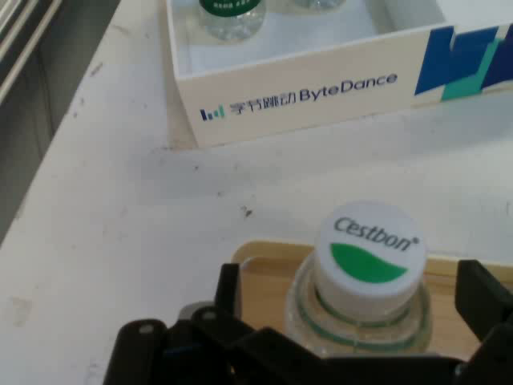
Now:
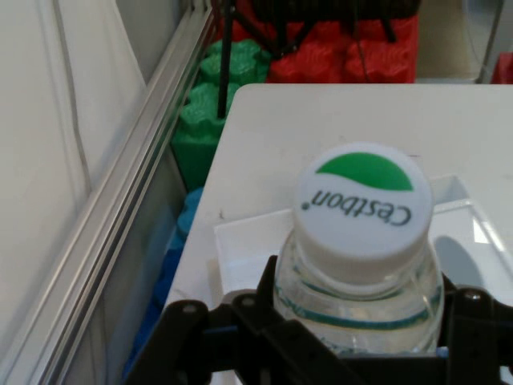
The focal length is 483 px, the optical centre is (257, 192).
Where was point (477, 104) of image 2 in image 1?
out of view
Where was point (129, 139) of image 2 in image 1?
out of view
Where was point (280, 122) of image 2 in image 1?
out of view
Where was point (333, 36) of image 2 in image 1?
out of view
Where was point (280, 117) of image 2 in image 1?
out of view
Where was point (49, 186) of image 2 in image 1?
out of view
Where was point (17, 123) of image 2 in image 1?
out of view
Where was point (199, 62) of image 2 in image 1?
out of view
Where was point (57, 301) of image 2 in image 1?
out of view
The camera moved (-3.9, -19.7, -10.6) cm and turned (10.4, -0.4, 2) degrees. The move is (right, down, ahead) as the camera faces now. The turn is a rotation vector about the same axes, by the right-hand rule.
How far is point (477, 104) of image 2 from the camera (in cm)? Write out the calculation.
In image 1: out of view, so can't triangulate
Estimated depth ≈ 75.8 cm
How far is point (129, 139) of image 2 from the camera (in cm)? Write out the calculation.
In image 1: out of view, so can't triangulate
Estimated depth ≈ 84.2 cm
